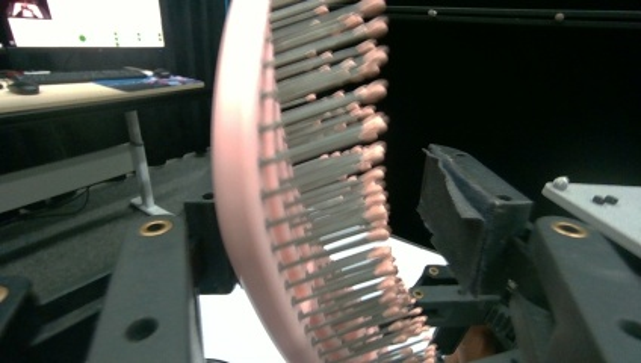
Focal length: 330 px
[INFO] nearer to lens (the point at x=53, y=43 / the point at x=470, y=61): The point at x=470, y=61
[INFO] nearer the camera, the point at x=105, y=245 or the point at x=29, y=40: The point at x=29, y=40
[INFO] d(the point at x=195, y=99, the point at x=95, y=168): 0.72 m
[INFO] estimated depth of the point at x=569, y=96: 0.84 m
